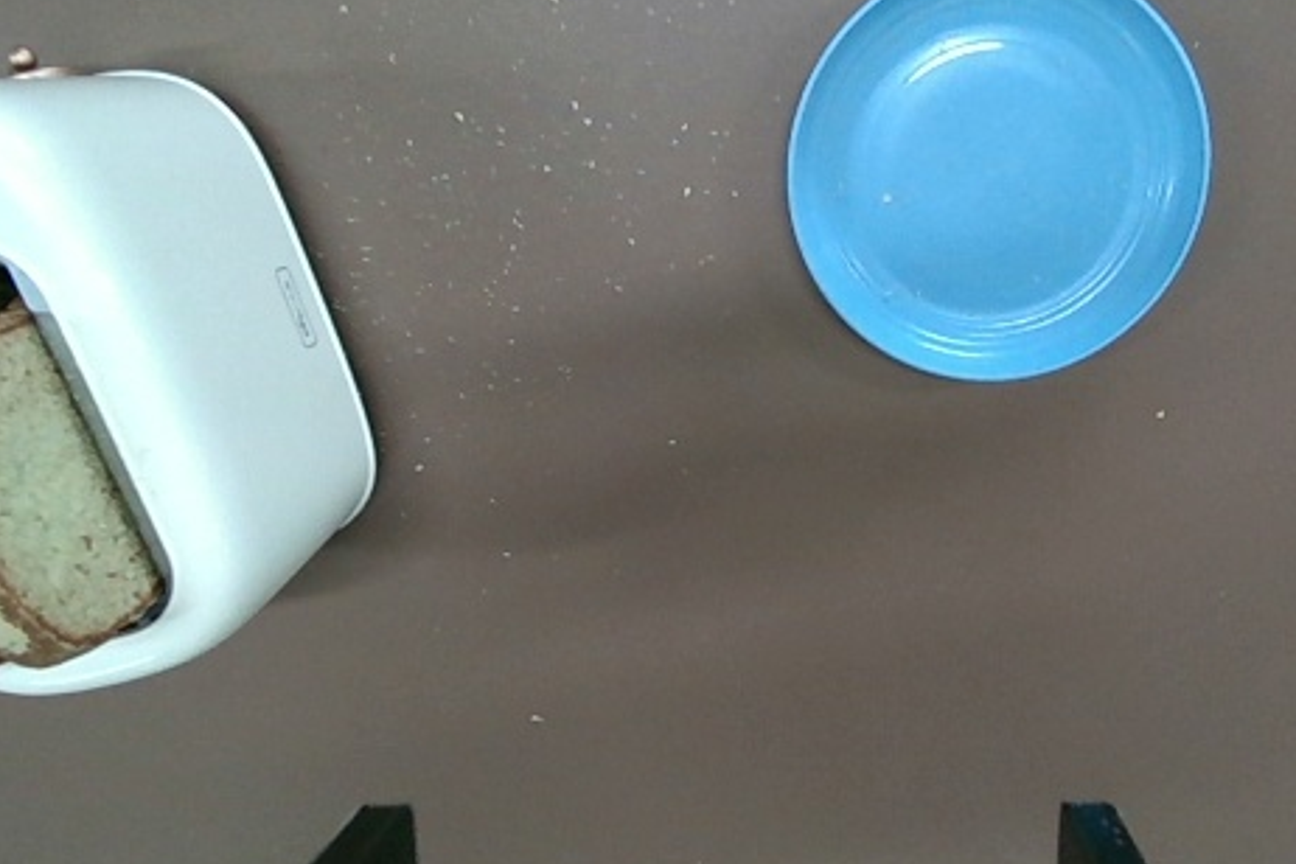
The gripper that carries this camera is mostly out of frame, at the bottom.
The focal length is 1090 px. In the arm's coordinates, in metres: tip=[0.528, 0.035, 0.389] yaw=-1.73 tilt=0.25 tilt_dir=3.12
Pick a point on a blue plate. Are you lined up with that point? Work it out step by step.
Blue plate: pixel (1000, 138)
Spot straight below the gripper: (761, 278)
Offset right in the image ≈ 0.115 m
Offset up in the image ≈ 0.066 m
Image right, in the arm's axes = (cos(yaw), sin(yaw)) = (cos(-1.73), sin(-1.73)) = (-0.159, -0.987)
Image up, in the arm's axes = (-sin(yaw), cos(yaw)) = (0.987, -0.159)
Move = offset right * image right + offset up * image up = 0.115 * (-0.159, -0.987) + 0.066 * (0.987, -0.159) = (0.047, -0.124) m
Target = tip + move = (0.528, 0.035) + (0.047, -0.124) = (0.575, -0.089) m
Distance to move = sqrt(0.047^2 + (-0.124)^2) = 0.133 m
Lined up (within 0.02 m)? 0.133 >= 0.02, so no
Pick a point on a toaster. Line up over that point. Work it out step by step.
Toaster: pixel (113, 200)
Spot straight below the gripper: (761, 278)
Offset right in the image ≈ -0.226 m
Offset up in the image ≈ 0.063 m
Image right, in the arm's axes = (cos(yaw), sin(yaw)) = (cos(-1.73), sin(-1.73)) = (-0.159, -0.987)
Image up, in the arm's axes = (-sin(yaw), cos(yaw)) = (0.987, -0.159)
Move = offset right * image right + offset up * image up = -0.226 * (-0.159, -0.987) + 0.063 * (0.987, -0.159) = (0.098, 0.213) m
Target = tip + move = (0.528, 0.035) + (0.098, 0.213) = (0.626, 0.248) m
Distance to move = sqrt(0.098^2 + 0.213^2) = 0.234 m
Lined up before moving (within 0.02 m)? 0.234 >= 0.02, so no
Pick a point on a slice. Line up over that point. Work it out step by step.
Slice: pixel (21, 528)
Spot straight below the gripper: (761, 278)
Offset right in the image ≈ -0.231 m
Offset up in the image ≈ -0.028 m
Image right, in the arm's axes = (cos(yaw), sin(yaw)) = (cos(-1.73), sin(-1.73)) = (-0.159, -0.987)
Image up, in the arm's axes = (-sin(yaw), cos(yaw)) = (0.987, -0.159)
Move = offset right * image right + offset up * image up = -0.231 * (-0.159, -0.987) + (-0.028) * (0.987, -0.159) = (0.009, 0.232) m
Target = tip + move = (0.528, 0.035) + (0.009, 0.232) = (0.537, 0.267) m
Distance to move = sqrt(0.009^2 + 0.232^2) = 0.232 m
Lined up before moving (within 0.02 m)? 0.232 >= 0.02, so no
